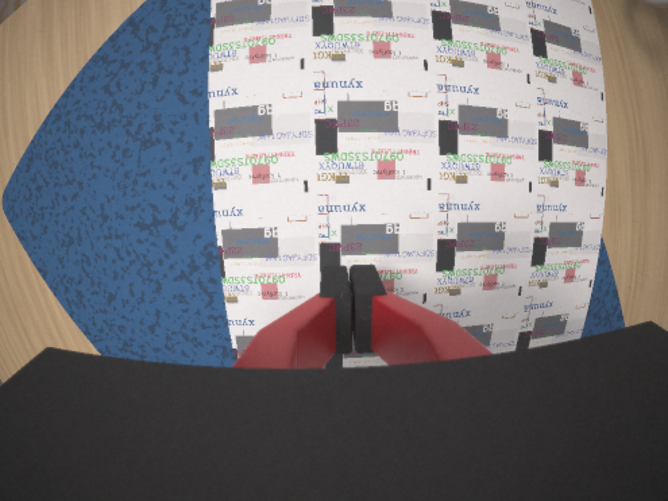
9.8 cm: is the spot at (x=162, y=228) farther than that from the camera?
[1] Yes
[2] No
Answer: 1
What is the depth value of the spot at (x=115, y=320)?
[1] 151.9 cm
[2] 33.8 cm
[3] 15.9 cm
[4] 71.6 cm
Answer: 3
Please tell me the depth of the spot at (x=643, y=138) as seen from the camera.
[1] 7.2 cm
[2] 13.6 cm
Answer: 2
